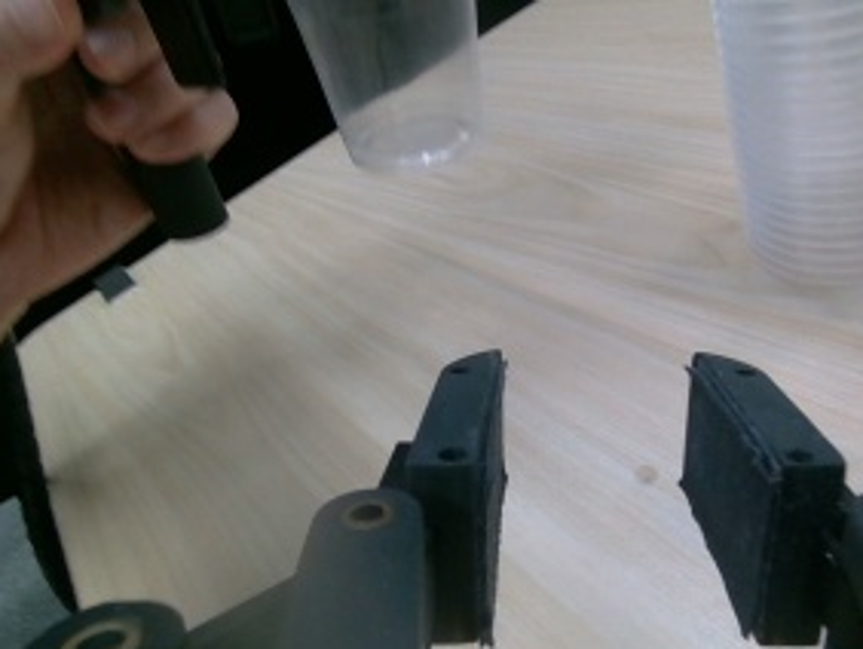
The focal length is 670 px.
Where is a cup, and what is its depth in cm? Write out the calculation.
Pixel: (393, 47)
Endpoints: (322, 85), (478, 85)
Size in pixels = 478 − 322 = 156 px
Real size ≈ 4.8 cm
Distance from the camera = focal length × real size / size in pixels = 670 × 4.8 / 156 = 20.6 cm
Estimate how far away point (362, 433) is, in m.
0.243
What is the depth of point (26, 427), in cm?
33.2
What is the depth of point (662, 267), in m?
0.252
